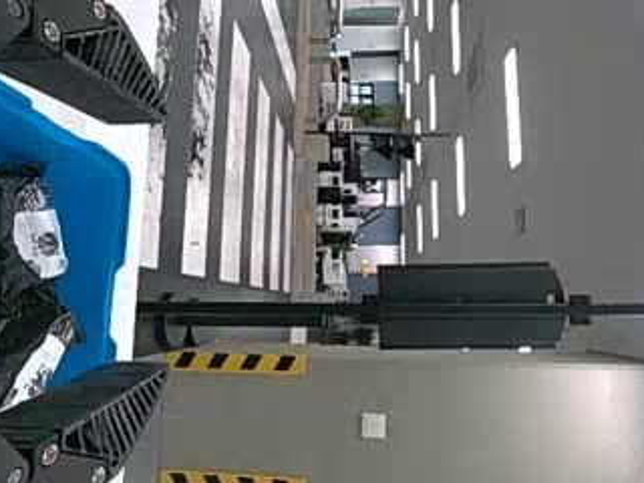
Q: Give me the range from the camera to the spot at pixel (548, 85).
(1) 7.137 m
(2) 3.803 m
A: 2
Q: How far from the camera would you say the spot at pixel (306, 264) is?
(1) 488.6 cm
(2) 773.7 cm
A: 2
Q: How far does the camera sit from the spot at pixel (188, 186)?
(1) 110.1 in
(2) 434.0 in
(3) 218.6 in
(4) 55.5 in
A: 1
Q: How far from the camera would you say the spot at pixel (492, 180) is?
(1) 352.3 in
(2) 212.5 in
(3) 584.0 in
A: 2
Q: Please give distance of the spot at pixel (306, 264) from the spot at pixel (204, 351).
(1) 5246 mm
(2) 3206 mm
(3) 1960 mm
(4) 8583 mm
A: 1
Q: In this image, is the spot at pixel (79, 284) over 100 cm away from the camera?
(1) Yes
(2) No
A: 2
